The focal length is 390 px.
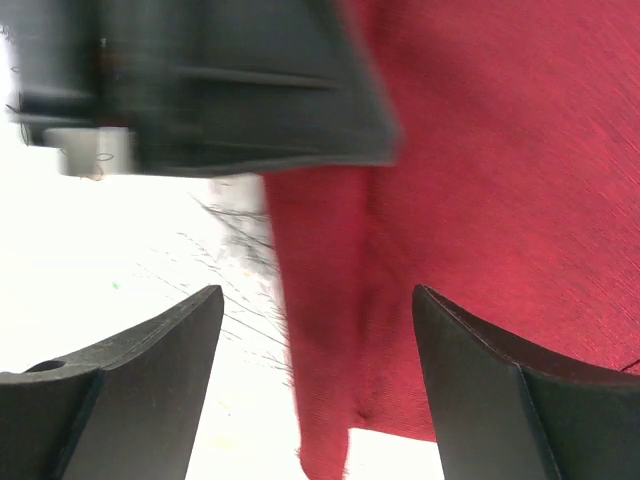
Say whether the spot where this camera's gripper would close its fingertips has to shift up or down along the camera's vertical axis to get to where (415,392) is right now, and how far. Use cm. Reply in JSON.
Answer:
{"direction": "down", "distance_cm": 5.6}

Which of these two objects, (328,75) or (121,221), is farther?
(121,221)

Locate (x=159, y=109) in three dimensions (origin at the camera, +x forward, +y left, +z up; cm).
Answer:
(8.0, 3.3, 2.8)

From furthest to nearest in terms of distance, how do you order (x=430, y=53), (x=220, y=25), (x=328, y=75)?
(x=430, y=53) → (x=328, y=75) → (x=220, y=25)

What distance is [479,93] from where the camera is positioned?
14.1cm

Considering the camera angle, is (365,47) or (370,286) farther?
(370,286)

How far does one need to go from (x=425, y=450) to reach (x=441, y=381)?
13.0cm

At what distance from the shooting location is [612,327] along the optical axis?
0.175 m

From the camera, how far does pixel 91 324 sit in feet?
0.669

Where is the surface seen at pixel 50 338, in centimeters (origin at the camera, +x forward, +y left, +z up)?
(21.1, 14.7, -5.1)

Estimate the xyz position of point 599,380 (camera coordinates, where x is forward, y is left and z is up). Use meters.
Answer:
(0.062, -0.045, -0.022)

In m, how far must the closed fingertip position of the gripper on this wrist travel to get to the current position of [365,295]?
0.038

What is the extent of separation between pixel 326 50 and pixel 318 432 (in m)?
0.187

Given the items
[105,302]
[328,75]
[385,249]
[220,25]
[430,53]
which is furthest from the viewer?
[105,302]

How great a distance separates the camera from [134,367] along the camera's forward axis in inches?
3.14

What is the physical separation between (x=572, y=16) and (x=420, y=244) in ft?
0.308

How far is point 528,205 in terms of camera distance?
0.512 feet

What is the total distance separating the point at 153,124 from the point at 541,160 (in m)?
0.137

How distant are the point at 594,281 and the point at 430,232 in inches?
2.94

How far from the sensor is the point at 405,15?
0.131 metres

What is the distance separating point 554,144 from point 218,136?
123 mm

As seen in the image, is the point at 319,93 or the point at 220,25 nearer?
the point at 220,25

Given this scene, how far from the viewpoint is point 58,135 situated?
63mm

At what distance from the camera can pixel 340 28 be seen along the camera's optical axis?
4.00 inches

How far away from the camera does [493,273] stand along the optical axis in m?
0.170

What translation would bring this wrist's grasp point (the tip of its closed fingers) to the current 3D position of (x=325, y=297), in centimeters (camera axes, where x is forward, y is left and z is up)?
(2.8, -0.4, -0.5)

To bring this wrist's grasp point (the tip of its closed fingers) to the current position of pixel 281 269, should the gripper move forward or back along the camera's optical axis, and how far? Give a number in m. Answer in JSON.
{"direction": "forward", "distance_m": 0.026}
